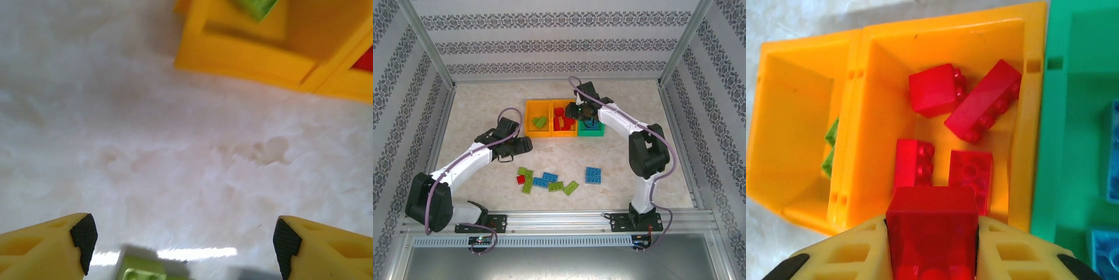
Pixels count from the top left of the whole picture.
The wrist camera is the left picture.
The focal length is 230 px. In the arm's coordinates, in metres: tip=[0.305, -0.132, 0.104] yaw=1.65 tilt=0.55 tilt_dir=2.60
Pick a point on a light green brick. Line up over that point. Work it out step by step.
Light green brick: pixel (146, 269)
Going straight down, the gripper lands at: (144, 183)
Error right in the picture ≈ -0.001 m
Error up in the picture ≈ -0.063 m
Picture right, in the arm's axes = (cos(yaw), sin(yaw)) = (cos(1.65), sin(1.65)) = (-0.079, 0.997)
Picture up, in the arm's axes = (-sin(yaw), cos(yaw)) = (-0.997, -0.079)
Move = error right × picture right + error up × picture up = -0.001 × (-0.079, 0.997) + (-0.063) × (-0.997, -0.079) = (0.063, 0.004) m
New position = tip + move = (0.305, -0.132) + (0.063, 0.004) = (0.368, -0.128) m
Distance to move = √(0.063² + 0.004²) = 0.063 m
Lined up before the move (within 0.02 m)? 0.063 ≥ 0.02, so no
